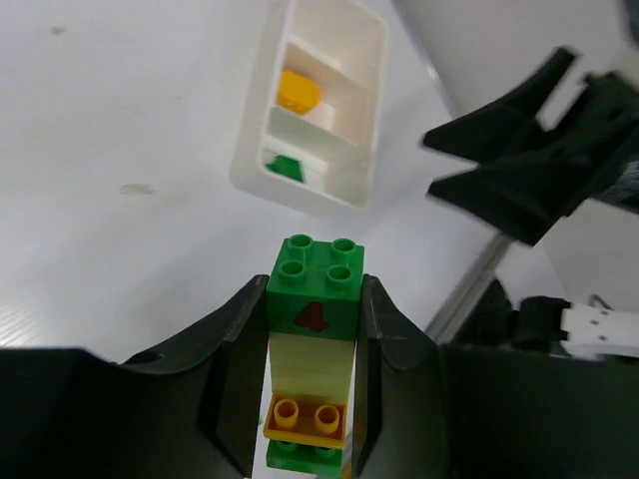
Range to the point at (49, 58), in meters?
0.366
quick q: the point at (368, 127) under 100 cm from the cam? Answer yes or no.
Yes
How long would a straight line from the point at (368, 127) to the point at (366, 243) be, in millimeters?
165
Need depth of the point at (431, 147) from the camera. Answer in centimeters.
32.9
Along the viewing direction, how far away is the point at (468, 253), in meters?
0.696
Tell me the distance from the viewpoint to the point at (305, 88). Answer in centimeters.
48.7
